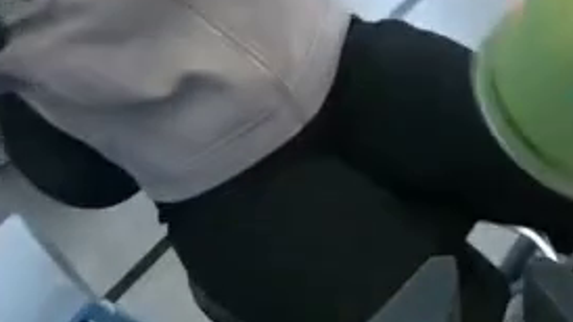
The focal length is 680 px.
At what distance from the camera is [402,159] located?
755 millimetres

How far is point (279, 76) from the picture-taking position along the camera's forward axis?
2.551ft

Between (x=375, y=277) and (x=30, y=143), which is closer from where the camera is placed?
(x=375, y=277)

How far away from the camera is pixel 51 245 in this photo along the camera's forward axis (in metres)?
0.86

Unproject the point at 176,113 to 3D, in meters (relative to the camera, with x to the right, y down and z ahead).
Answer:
(-0.111, -0.050, 0.769)

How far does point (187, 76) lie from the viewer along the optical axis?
0.75 metres

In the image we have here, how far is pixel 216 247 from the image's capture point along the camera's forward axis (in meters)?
0.79

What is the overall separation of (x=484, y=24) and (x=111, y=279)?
1.33 meters

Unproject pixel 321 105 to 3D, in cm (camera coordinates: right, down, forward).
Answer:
(4.4, -6.4, 79.9)

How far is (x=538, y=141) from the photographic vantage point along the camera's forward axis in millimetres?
169

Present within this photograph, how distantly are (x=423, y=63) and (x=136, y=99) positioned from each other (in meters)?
0.31

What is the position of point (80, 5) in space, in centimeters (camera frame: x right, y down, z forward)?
(-19.0, -14.9, 70.8)

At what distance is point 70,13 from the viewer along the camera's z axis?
0.71m

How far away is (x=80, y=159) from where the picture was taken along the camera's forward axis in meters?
0.85

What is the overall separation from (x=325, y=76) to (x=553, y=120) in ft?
2.12

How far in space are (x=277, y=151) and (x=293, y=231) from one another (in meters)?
0.11

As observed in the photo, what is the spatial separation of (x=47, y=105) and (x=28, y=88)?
0.03 metres

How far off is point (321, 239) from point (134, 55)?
268mm

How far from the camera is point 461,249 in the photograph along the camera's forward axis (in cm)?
65.3
